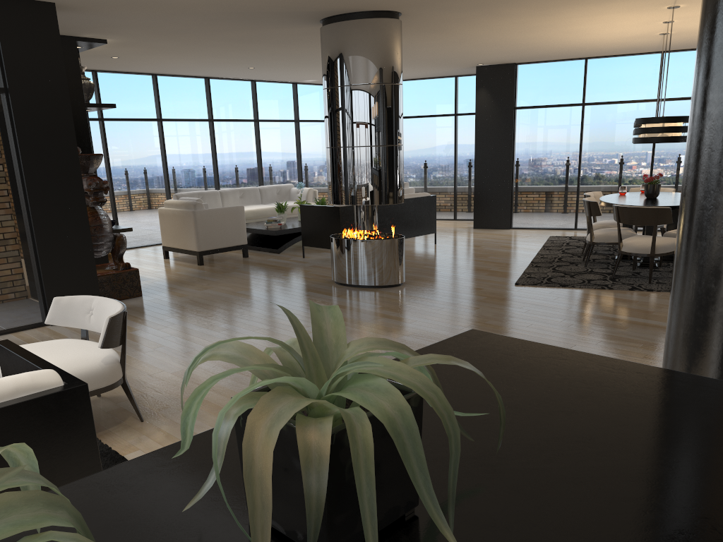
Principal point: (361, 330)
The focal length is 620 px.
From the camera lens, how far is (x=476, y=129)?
1079 centimetres

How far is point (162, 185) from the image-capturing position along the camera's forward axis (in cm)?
1055

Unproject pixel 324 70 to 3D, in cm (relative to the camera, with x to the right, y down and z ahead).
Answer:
(-38, -269, 644)

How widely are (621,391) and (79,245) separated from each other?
5.69 meters

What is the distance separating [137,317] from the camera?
5920 mm

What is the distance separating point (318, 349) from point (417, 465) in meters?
0.17

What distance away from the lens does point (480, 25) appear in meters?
6.91

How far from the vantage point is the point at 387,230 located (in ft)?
22.1

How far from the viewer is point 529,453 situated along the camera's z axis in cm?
84

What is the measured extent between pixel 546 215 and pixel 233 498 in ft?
35.6

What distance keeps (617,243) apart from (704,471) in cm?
698

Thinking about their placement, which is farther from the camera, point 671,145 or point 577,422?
point 671,145

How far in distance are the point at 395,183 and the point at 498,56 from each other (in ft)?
14.1

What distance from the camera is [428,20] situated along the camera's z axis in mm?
6580

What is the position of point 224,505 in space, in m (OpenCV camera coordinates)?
(-0.16, 0.21, 0.74)

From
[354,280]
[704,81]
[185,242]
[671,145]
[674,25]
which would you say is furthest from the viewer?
[671,145]

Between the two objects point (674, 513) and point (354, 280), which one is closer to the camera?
point (674, 513)

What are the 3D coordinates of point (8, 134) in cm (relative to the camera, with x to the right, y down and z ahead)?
(-299, -166, 528)

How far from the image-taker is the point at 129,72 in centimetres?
977

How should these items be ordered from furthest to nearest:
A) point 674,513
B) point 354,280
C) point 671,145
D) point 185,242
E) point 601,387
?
point 671,145
point 185,242
point 354,280
point 601,387
point 674,513

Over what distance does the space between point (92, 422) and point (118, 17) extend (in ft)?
17.2

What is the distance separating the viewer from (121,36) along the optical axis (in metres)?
6.85

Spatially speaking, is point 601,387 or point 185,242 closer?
point 601,387
